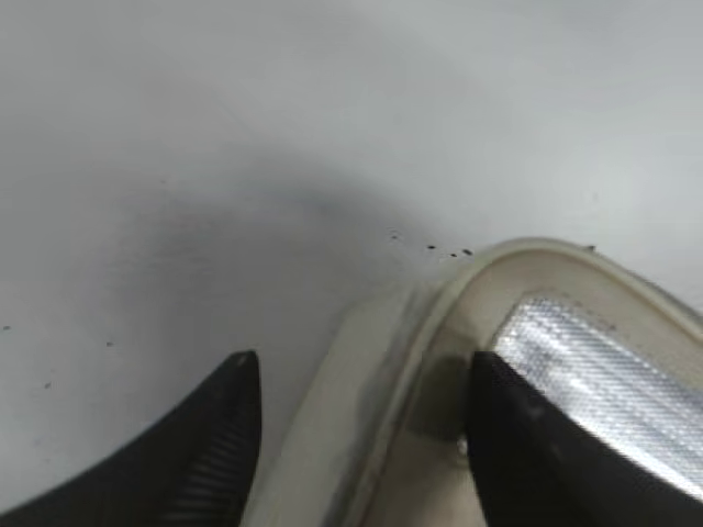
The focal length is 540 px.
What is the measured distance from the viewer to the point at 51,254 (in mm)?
259

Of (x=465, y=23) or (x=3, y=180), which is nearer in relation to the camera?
(x=3, y=180)

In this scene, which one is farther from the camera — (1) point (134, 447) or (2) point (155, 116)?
(2) point (155, 116)

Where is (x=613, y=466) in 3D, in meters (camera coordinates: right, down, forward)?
(0.036, 0.031, 0.076)

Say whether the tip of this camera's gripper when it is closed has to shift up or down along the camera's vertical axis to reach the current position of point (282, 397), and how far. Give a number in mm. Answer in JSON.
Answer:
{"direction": "down", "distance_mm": 42}

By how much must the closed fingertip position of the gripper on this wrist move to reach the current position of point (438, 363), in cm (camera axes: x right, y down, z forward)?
(1.8, -0.4, 0.5)

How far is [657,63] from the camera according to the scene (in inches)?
12.58

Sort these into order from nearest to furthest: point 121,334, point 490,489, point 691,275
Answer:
1. point 490,489
2. point 121,334
3. point 691,275

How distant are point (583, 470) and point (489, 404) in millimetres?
29

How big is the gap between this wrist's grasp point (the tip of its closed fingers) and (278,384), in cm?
15.1

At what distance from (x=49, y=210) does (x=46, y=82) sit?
6.5 cm

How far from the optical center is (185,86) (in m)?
0.281

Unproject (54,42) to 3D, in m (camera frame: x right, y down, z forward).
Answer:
(-0.150, -0.103, 0.276)

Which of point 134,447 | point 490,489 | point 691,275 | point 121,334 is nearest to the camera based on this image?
point 134,447

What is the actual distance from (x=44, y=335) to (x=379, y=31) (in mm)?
230

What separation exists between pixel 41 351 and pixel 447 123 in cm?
23.2

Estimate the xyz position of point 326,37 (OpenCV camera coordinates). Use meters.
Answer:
(-0.014, -0.113, 0.296)

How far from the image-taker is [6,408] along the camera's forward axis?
24.5cm

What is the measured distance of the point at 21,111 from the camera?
0.269 meters

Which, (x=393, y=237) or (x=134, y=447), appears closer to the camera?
(x=134, y=447)

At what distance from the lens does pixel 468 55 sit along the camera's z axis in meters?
0.305

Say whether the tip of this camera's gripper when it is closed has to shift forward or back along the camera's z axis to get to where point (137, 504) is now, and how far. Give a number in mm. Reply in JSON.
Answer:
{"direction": "back", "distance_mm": 56}

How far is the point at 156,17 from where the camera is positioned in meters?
0.286

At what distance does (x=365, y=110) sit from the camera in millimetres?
292

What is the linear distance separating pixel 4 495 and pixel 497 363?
0.788 feet

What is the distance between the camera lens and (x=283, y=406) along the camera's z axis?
10.30 inches
